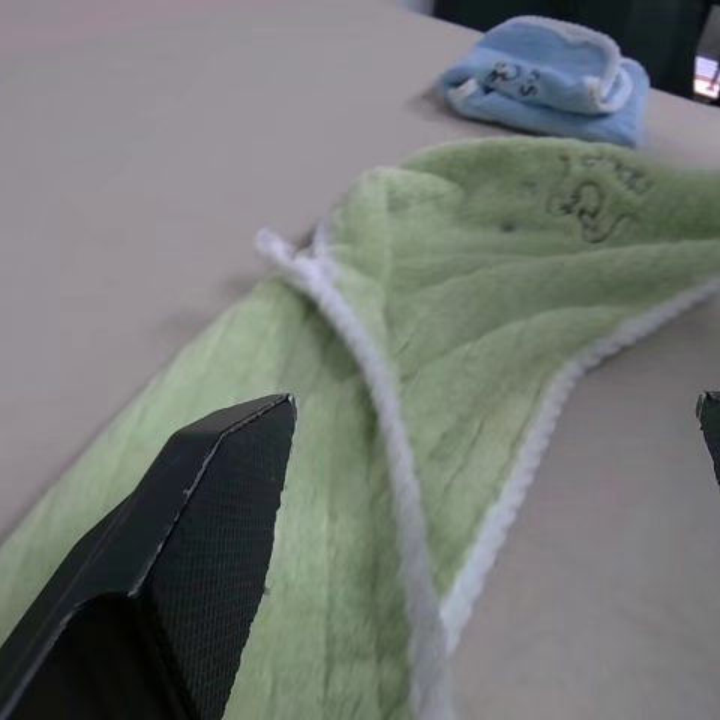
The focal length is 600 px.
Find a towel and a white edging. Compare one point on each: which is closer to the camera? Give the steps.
Towel: pixel (545, 75), depth ≈ 42.4 cm
White edging: pixel (501, 513), depth ≈ 16.7 cm
Depths: 16.7 < 42.4
Closer to the camera: white edging
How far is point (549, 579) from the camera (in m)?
0.159
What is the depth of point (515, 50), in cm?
46.2
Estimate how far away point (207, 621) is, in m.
0.067
